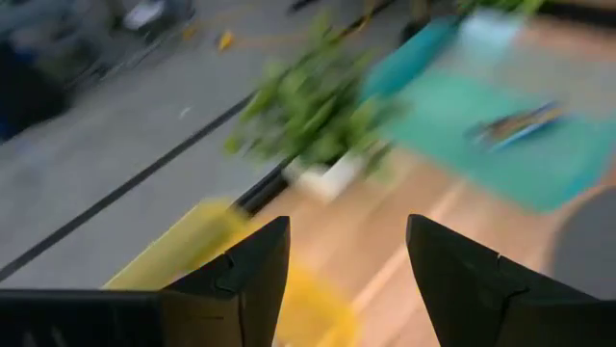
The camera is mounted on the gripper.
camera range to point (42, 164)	183.7 centimeters
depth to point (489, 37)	41.6 centimeters
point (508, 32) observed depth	43.0 centimeters
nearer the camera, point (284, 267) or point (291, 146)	point (284, 267)
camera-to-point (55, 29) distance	236.2 centimeters
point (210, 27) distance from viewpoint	272.4 centimeters
